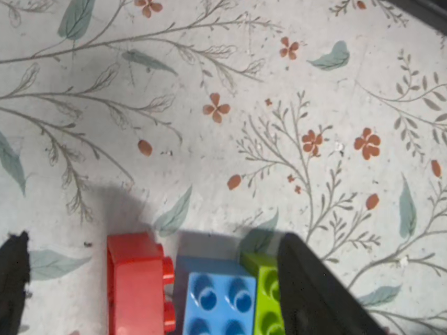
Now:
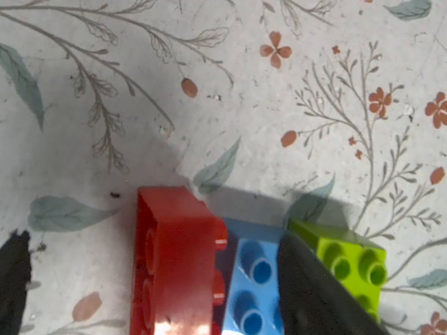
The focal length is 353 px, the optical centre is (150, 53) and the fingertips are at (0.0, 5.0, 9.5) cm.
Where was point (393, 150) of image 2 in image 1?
[329, 183]
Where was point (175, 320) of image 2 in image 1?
out of view
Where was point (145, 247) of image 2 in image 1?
[108, 286]
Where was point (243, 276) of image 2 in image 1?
[195, 305]
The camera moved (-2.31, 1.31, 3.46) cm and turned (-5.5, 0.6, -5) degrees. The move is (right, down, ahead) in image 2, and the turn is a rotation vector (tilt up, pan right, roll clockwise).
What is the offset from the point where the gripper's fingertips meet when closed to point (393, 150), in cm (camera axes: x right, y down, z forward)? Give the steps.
In image 1: (329, 183)
Lens distortion: small
Corrected for the turn = (329, 183) rotated by (5.5, -0.6, 5) degrees = (309, 159)
Parallax in x = 309 - 393 = -84 px
Pixels from centre = 309 - 150 = 159 px
Depth = (focal length · move right - pixels from centre · move ahead) / parallax = (353 · (-2.31) - 159 · 3.46) / (-84) = (-815.43 - 550.14) / (-84) = -1365.57 / (-84) = 16.3 cm
Right of the camera ≈ 11.3 cm
Down from the camera ≈ 4.2 cm
From the fingertips = (right, down, depth) - fingertips = (11.3, 4.2, 16.3) - (0.0, 5.0, 9.5) = (11.3, -0.8, 6.8) cm
Between the fingers? no
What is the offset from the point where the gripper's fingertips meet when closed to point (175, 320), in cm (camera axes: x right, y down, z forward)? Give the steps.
In image 1: out of view, so can't triangulate
Estimated depth ≈ 10.4 cm
Right of the camera ≈ 0.8 cm
Down from the camera ≈ 7.4 cm
From the fingertips = (right, down, depth) - fingertips = (0.8, 7.4, 10.4) - (0.0, 5.0, 9.5) = (0.8, 2.4, 0.9) cm
Between the fingers? no
